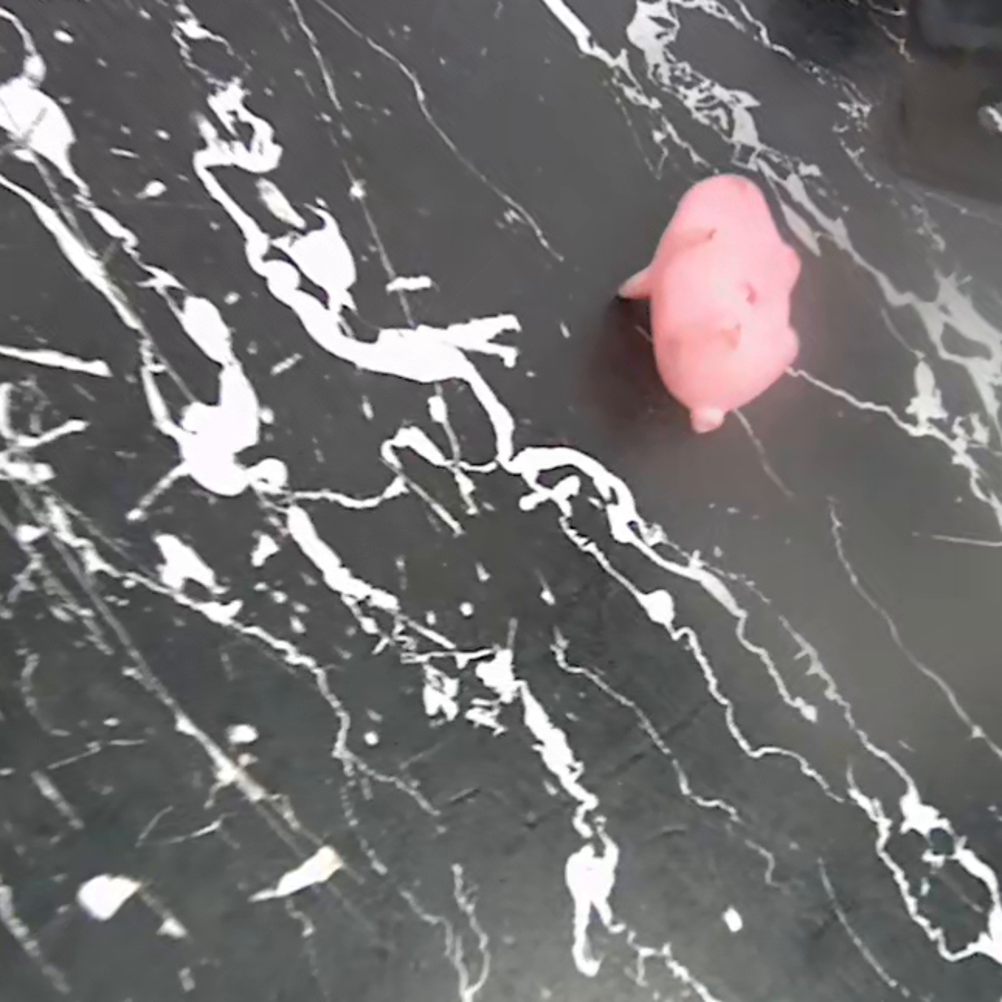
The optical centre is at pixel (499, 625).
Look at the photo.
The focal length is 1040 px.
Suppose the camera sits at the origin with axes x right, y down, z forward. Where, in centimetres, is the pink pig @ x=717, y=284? (5.2, -6.7, 22.3)
